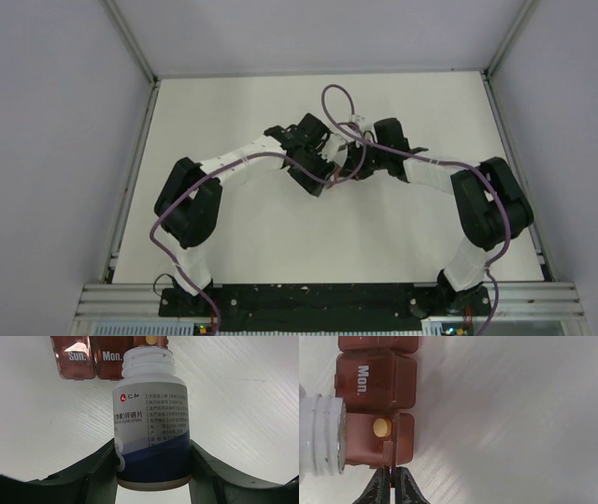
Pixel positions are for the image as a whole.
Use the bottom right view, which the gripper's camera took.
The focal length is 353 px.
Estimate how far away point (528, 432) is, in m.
0.16
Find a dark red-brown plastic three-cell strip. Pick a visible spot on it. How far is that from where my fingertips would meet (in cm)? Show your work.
Where the fingertips would meet: pixel (394, 475), depth: about 14.9 cm
Dark red-brown plastic three-cell strip: pixel (374, 379), depth: about 17.1 cm
Ahead = object depth - fingertip depth = 17.1 - 14.9 = 2.2 cm
Right of the fingertips: about -1.0 cm
Down from the fingertips: about -4.4 cm
Total distance = sqrt(ahead^2 + right^2 + down^2) = sqrt(2.2^2 + (-1.0)^2 + (-4.4)^2) = 5.0 cm
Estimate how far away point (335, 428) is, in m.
0.14
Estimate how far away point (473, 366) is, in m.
0.17
